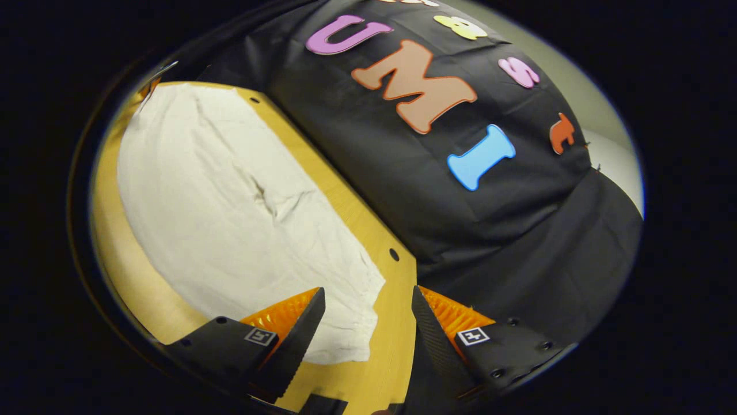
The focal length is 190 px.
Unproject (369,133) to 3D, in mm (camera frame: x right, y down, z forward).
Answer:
(0, -295, 561)

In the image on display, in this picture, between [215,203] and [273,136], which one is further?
[273,136]

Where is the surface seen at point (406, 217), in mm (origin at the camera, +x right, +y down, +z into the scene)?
(142, 22, 688)

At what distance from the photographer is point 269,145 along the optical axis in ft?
1.248

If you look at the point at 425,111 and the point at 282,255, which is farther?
the point at 425,111

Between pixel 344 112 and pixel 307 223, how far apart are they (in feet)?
1.465

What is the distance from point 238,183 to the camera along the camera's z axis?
10.02 inches

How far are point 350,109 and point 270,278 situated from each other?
23.16 inches

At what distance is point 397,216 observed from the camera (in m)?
0.698

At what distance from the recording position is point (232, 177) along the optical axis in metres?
0.248

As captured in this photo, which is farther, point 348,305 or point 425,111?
point 425,111

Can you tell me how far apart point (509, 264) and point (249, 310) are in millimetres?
917

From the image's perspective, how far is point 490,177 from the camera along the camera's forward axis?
0.585m

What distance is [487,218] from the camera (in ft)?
2.153

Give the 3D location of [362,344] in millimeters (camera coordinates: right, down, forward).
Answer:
(-12, 258, 239)

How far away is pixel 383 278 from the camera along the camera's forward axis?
448 mm

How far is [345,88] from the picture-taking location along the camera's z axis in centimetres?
48.7

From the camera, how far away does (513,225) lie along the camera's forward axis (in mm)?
664

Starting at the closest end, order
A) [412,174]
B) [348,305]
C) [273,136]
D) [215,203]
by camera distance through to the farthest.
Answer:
[215,203] < [348,305] < [273,136] < [412,174]

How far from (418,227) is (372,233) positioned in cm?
21.7

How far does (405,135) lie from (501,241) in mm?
685

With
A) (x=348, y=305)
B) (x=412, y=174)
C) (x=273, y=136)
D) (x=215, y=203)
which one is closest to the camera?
(x=215, y=203)

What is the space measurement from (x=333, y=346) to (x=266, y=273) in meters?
0.156
